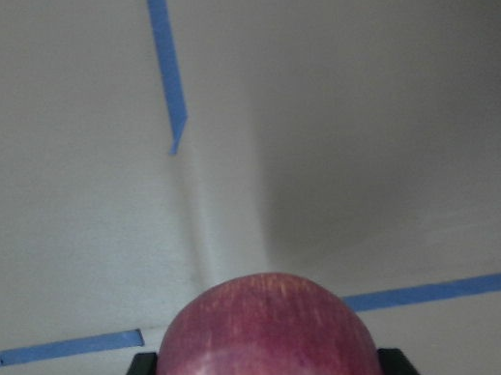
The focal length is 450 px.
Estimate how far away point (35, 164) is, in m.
0.254
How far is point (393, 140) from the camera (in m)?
0.232
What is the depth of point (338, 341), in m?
0.142
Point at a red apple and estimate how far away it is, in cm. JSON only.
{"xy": [267, 358], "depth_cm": 13.6}
